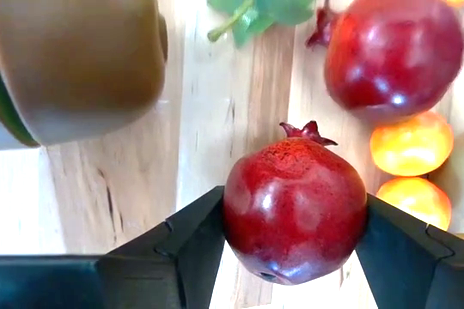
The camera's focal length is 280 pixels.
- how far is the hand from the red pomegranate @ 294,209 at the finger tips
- 3.0 cm
